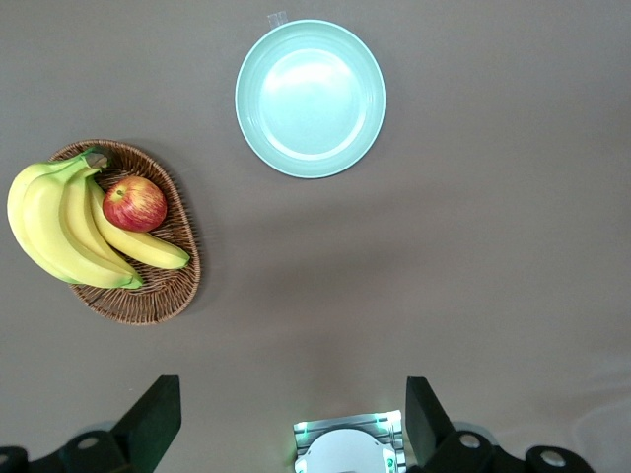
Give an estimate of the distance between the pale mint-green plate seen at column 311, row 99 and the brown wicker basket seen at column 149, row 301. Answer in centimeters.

I'd say 38.7 centimeters.

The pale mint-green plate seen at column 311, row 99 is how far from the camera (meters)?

The depth is 0.516 meters.

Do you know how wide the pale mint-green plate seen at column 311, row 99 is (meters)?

I'd put it at 0.198 meters.

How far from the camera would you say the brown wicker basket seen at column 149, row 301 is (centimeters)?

The depth is 58.9 centimeters.

